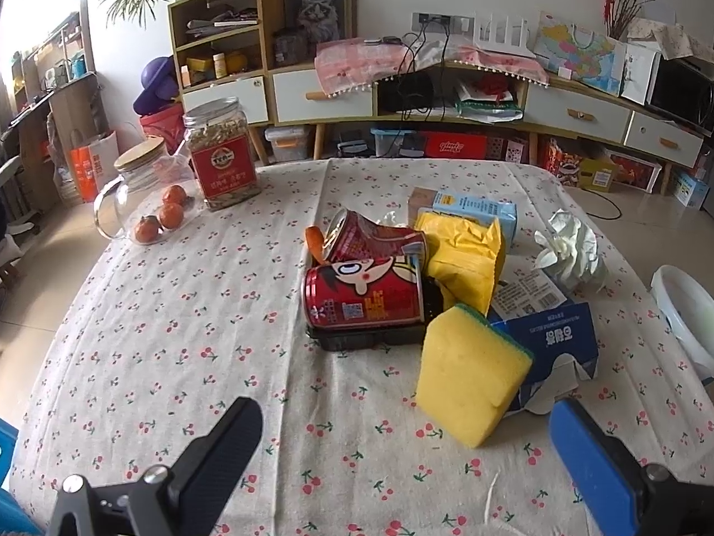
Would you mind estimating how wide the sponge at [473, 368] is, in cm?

6.0 centimeters

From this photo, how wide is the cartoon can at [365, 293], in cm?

4.8 centimeters

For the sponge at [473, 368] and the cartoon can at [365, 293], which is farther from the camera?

the cartoon can

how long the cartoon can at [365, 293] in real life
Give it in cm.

8.4 centimeters

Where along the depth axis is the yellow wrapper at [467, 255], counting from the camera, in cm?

26.2 centimeters

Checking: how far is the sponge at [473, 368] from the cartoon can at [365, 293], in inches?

3.7 inches

